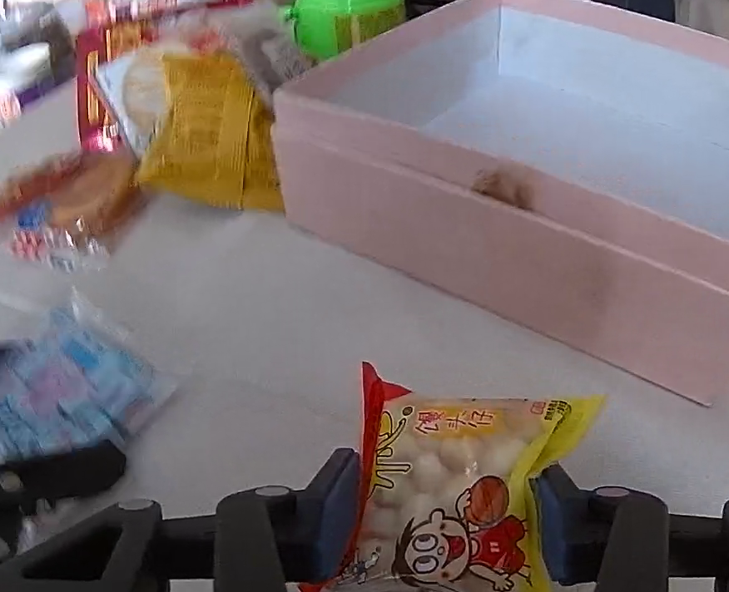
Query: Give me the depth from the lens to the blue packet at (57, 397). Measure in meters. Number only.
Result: 0.204
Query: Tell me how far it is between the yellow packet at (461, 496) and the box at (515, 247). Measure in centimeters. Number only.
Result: 10.6
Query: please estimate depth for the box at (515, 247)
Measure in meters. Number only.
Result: 0.206
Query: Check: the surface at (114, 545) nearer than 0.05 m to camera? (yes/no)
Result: No
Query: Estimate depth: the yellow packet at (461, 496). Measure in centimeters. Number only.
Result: 12.4
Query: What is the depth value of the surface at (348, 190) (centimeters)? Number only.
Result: 24.4
